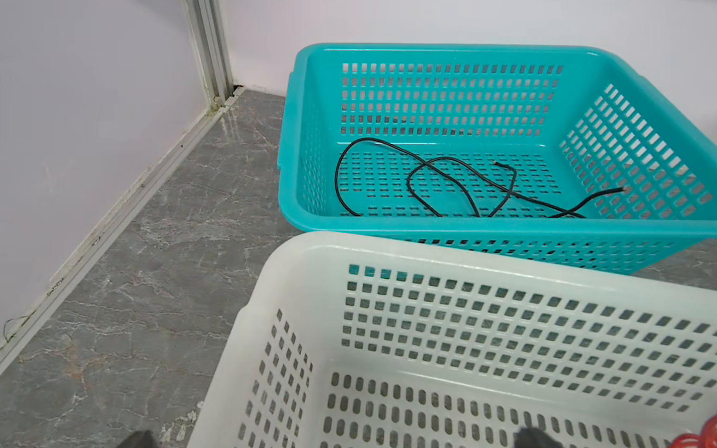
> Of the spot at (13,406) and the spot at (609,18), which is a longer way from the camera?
The spot at (609,18)
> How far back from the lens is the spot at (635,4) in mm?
About 421 millimeters
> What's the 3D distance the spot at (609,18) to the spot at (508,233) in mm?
About 334 millimeters
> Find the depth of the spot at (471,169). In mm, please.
About 438 millimeters
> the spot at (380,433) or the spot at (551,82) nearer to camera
The spot at (380,433)
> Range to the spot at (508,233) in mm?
About 249 millimeters
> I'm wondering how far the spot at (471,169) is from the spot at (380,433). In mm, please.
About 295 millimeters
